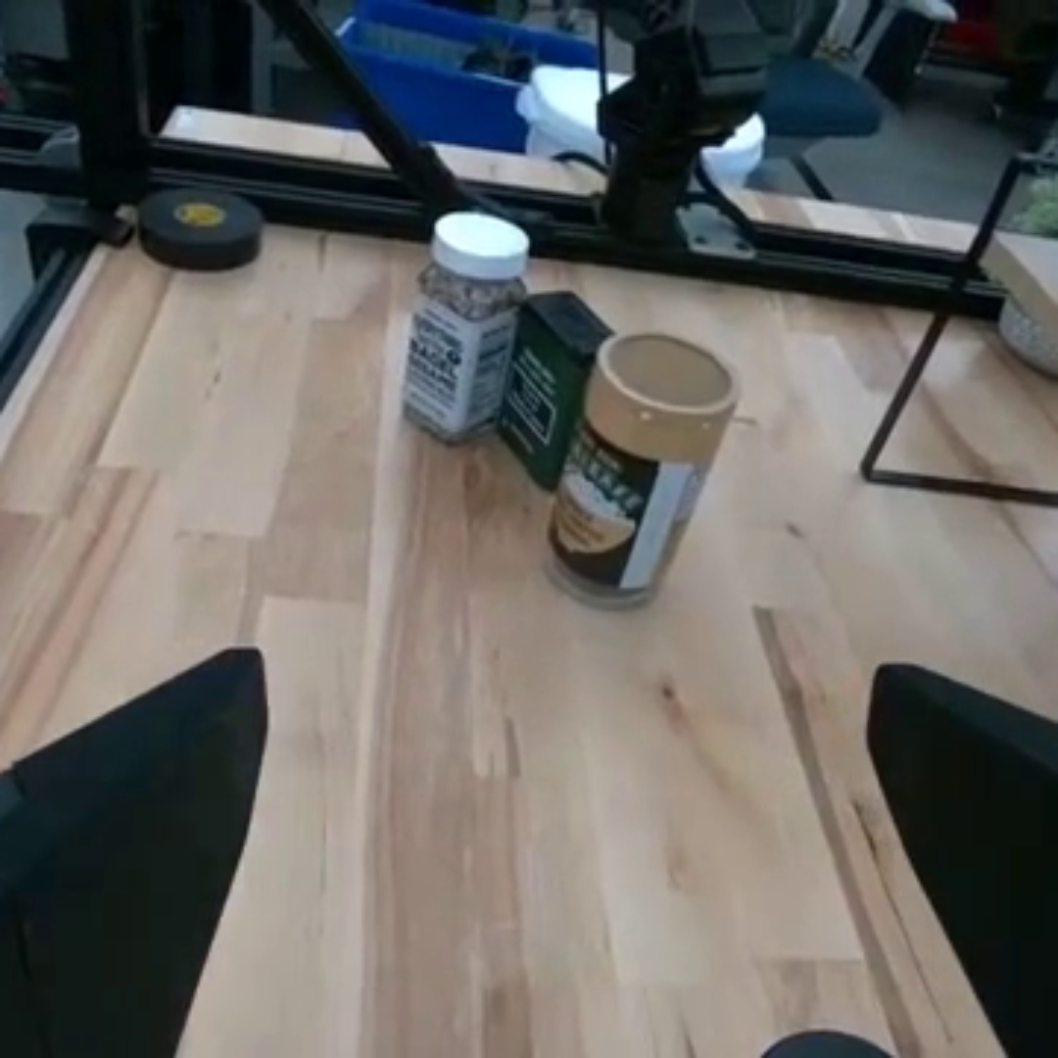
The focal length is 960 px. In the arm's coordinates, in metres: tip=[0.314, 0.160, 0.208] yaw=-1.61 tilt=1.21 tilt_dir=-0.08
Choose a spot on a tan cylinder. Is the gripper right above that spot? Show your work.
Tan cylinder: pixel (665, 386)
Going straight down, the gripper lands: below the image
Offset right in the image ≈ 0.078 m
Offset up in the image ≈ 0.262 m
Image right, in the arm's axes = (cos(yaw), sin(yaw)) = (cos(-1.61), sin(-1.61)) = (-0.039, -0.999)
Image up, in the arm's axes = (-sin(yaw), cos(yaw)) = (0.999, -0.039)
Move = offset right · image right + offset up · image up = 0.078 · (-0.039, -0.999) + 0.262 · (0.999, -0.039) = (0.259, -0.088) m
New position = tip + move = (0.314, 0.160) + (0.259, -0.088) = (0.573, 0.072) m
Distance to move = √(0.259² + (-0.088)²) = 0.274 m
Lined up (within 0.02 m)? 0.274 ≥ 0.02, so no
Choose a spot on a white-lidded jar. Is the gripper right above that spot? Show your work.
White-lidded jar: pixel (462, 333)
Going straight down, the gripper lands: below the image
Offset right in the image ≈ -0.004 m
Offset up in the image ≈ 0.336 m
Image right, in the arm's axes = (cos(yaw), sin(yaw)) = (cos(-1.61), sin(-1.61)) = (-0.039, -0.999)
Image up, in the arm's axes = (-sin(yaw), cos(yaw)) = (0.999, -0.039)
Move = offset right · image right + offset up · image up = -0.004 · (-0.039, -0.999) + 0.336 · (0.999, -0.039) = (0.336, -0.009) m
New position = tip + move = (0.314, 0.160) + (0.336, -0.009) = (0.650, 0.151) m
Distance to move = √(0.336² + (-0.009)²) = 0.336 m
Lined up (within 0.02 m)? 0.336 ≥ 0.02, so no
